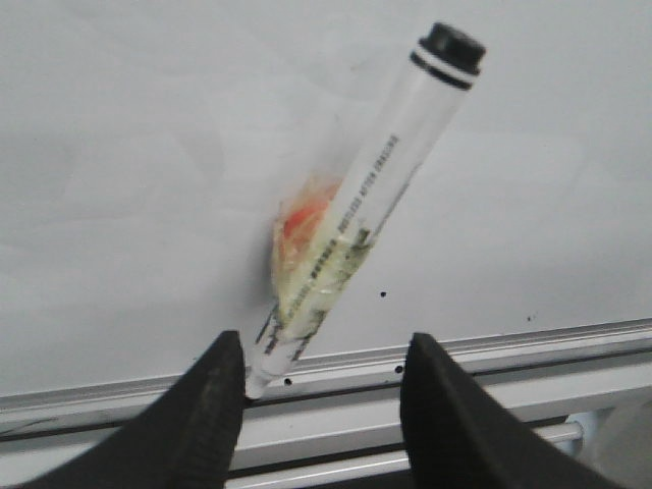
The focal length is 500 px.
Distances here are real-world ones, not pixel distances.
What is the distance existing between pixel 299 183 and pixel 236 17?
0.163 feet

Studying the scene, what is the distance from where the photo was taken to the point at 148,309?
170 millimetres

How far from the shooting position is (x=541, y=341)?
0.763ft

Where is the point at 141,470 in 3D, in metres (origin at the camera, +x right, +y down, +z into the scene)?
(-0.023, 0.031, 0.063)

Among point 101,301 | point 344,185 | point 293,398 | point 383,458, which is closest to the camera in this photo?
point 344,185

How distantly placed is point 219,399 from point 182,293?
0.089 meters

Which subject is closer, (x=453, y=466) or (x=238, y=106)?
(x=453, y=466)

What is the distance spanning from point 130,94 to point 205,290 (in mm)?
72

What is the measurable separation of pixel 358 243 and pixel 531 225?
8.5 centimetres

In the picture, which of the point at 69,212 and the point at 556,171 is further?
the point at 556,171

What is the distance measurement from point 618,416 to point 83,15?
323 mm

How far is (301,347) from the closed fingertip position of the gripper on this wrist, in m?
0.040

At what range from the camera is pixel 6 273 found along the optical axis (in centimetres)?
15.1

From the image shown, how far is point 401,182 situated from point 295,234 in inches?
1.40

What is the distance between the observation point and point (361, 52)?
12.8 centimetres

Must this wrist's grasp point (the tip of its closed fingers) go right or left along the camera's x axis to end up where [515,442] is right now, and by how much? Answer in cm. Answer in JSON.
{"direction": "right", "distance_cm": 2.8}

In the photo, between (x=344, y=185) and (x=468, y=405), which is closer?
(x=468, y=405)

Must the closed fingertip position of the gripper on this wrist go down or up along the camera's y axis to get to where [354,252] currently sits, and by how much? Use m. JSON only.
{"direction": "up", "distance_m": 0.026}

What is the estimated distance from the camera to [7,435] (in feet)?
0.681

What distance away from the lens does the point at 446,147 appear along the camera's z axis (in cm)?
15.2

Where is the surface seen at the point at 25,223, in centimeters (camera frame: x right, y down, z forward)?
(-8.3, 0.0, 14.0)

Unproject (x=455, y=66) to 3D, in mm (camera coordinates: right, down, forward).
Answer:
(27, -33, 106)

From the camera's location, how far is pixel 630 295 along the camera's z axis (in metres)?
0.223

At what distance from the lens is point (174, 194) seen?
0.143 meters

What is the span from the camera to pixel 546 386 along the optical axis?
0.264 m

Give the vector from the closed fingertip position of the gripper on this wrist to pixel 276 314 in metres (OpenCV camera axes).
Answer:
(-0.015, -0.006, 0.033)

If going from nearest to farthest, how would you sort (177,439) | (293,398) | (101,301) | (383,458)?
(177,439) < (101,301) < (293,398) < (383,458)
